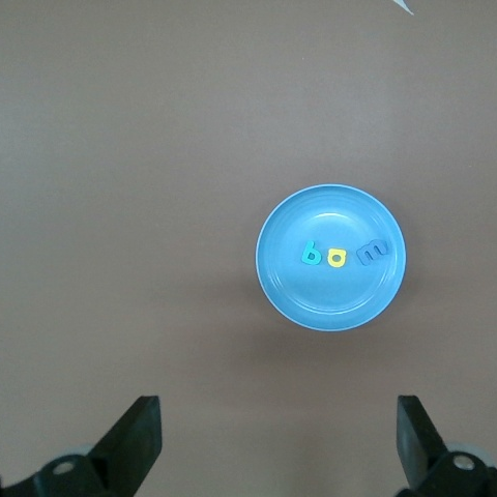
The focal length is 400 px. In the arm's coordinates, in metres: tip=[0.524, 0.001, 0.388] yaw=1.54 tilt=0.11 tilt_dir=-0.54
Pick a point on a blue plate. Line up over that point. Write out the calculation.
Blue plate: at (330, 249)
Going straight down, the gripper lands at: (313, 246)
Gap right in the picture ≈ 0.023 m
Gap up in the picture ≈ -0.004 m
Picture right, in the arm's axes = (cos(yaw), sin(yaw)) = (cos(1.54), sin(1.54)) = (0.031, 1.000)
Picture up, in the arm's axes = (-sin(yaw), cos(yaw)) = (-1.000, 0.031)
Move = gap right · picture right + gap up · picture up = 0.023 · (0.031, 1.000) + (-0.004) · (-1.000, 0.031) = (0.005, 0.023) m
Target = tip + move = (0.524, 0.001) + (0.005, 0.023) = (0.529, 0.024) m
Distance to move = √(0.005² + 0.023²) = 0.024 m
Lined up before the move (within 0.02 m)? 0.024 ≥ 0.02, so no
